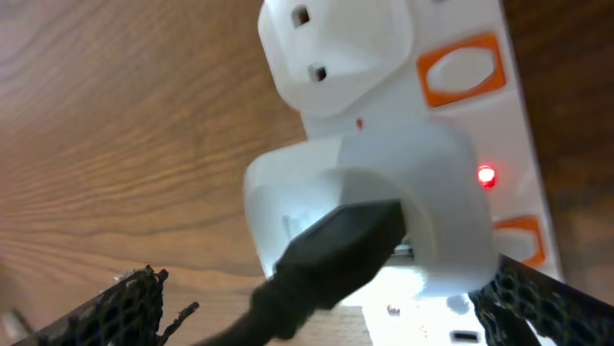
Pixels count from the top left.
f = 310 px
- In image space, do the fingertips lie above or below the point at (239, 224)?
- In the frame, the fingertips are below the point at (239, 224).
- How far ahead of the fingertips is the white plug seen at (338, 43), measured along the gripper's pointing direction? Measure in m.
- Still 0.031 meters.
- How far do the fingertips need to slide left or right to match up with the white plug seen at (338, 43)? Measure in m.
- 0.010 meters to the right.
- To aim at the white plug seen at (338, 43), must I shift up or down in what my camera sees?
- Looks like up.
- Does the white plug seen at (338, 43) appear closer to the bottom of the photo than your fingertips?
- No.
